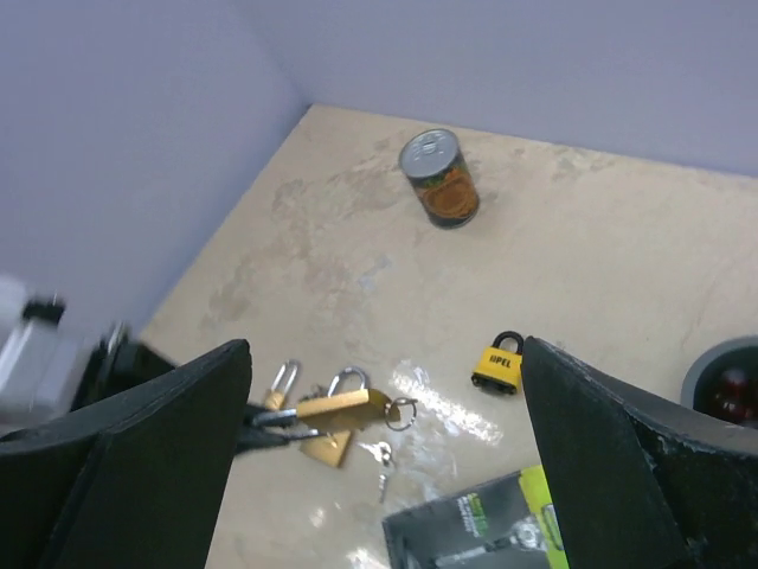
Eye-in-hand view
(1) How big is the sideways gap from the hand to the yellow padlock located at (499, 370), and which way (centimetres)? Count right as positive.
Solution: 11.4
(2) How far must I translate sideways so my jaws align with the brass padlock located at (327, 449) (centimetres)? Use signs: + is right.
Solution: -6.8
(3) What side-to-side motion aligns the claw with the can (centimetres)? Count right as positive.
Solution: 5.2
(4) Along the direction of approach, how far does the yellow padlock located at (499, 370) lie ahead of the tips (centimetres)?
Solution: 16.1
